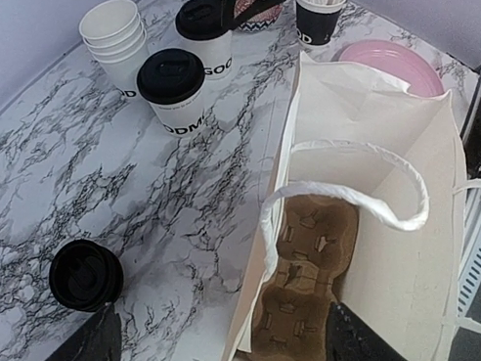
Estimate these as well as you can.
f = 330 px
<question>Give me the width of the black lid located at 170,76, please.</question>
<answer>Roughly 3 inches</answer>
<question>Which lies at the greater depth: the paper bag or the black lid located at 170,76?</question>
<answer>The black lid</answer>
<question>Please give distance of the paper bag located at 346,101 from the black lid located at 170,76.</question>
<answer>Roughly 10 inches</answer>
